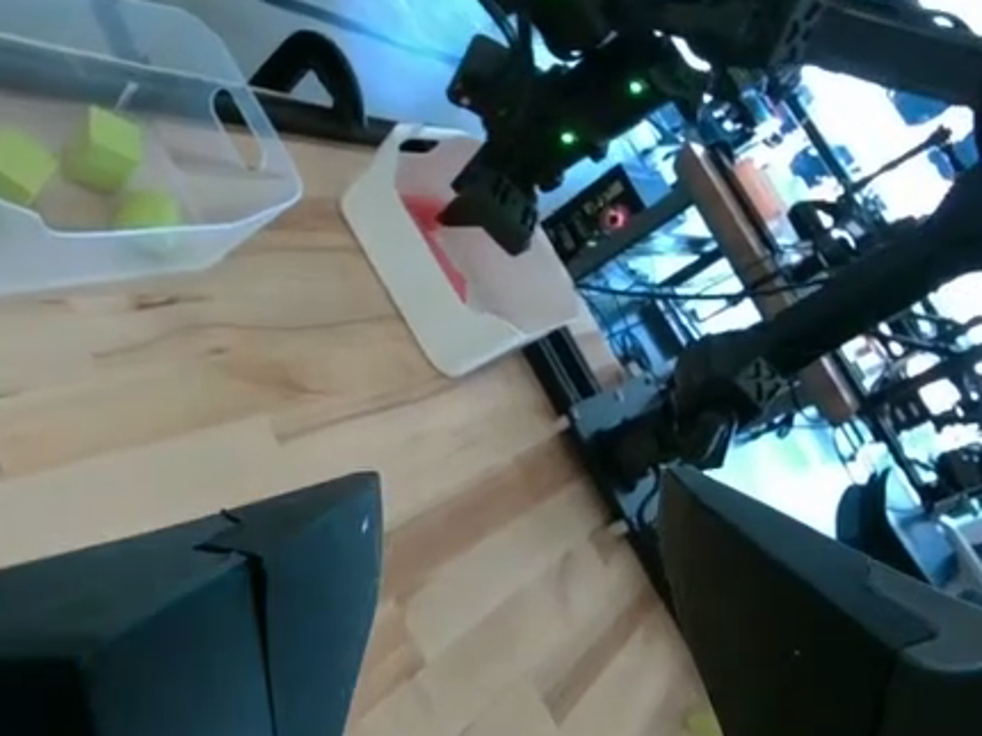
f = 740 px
> Is the end effector offset to the left relative to the green block at x=106, y=149?
no
> Considering only up and down in the image, which one takes the gripper away from the green block at x=106, y=149?
down
